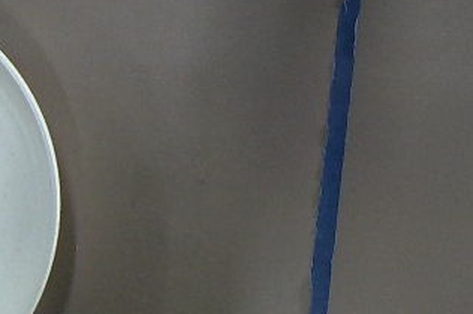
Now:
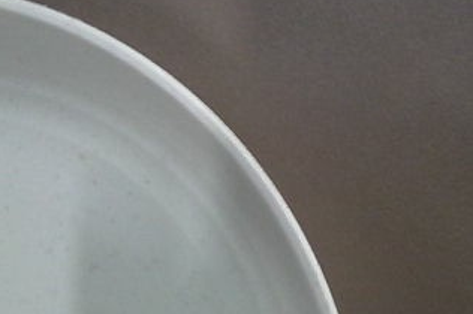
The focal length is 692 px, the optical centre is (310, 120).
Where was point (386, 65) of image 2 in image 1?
[101, 33]
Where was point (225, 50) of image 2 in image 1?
[21, 21]
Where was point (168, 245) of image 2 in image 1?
out of view
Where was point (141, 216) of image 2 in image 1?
out of view
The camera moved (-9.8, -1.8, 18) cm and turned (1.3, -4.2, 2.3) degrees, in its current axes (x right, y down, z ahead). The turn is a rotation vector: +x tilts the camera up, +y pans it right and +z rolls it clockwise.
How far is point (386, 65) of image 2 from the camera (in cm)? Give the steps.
Match in image 1: (101, 33)
Lens distortion: small
Without the rotation = (101, 33) rotated by (-1.3, 4.2, -2.3) degrees = (153, 58)
Shift in x = 153 - 386 = -233 px
Pixels from centre = 153 - 310 = -157 px
Depth = (focal length * move right - pixels from centre * move ahead) / shift = (692 * (-9.8) - (-157) * 18) / (-233) = (-6781.6 - (-2826)) / (-233) = -3955.6 / (-233) = 17.0 cm
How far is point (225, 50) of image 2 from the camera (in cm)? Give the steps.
Match in image 1: (21, 21)
Lens distortion: small
Without the rotation = (21, 21) rotated by (-1.3, 4.2, -2.3) degrees = (76, 50)
Shift in x = 76 - 225 = -149 px
Pixels from centre = 76 - 310 = -234 px
Depth = (focal length * move right - pixels from centre * move ahead) / shift = (692 * (-9.8) - (-234) * 18) / (-149) = (-6781.6 - (-4212)) / (-149) = -2569.6 / (-149) = 17.2 cm
